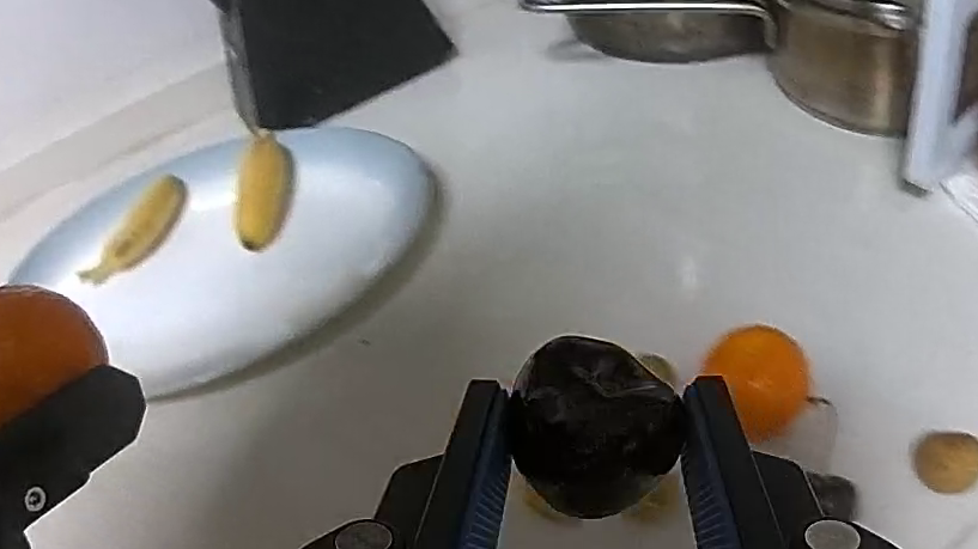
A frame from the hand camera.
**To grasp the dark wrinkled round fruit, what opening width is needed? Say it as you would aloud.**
One inch.

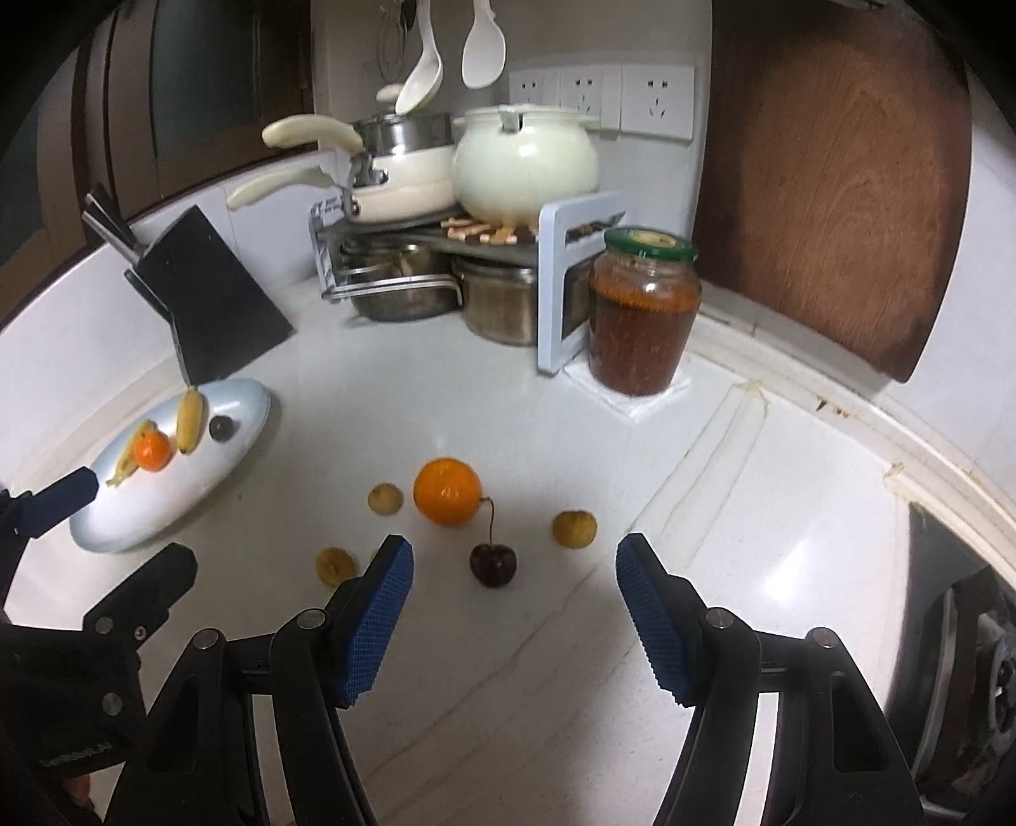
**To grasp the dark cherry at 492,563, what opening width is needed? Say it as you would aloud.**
One inch.

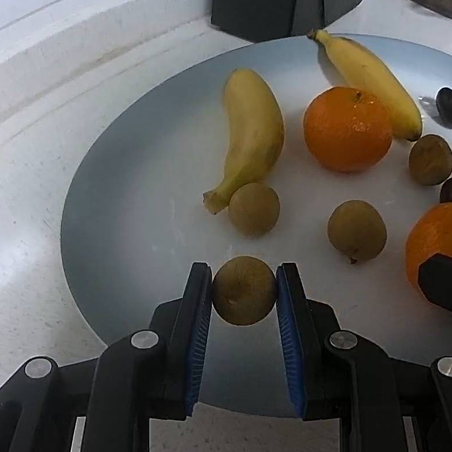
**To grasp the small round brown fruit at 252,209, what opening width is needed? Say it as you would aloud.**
One inch.

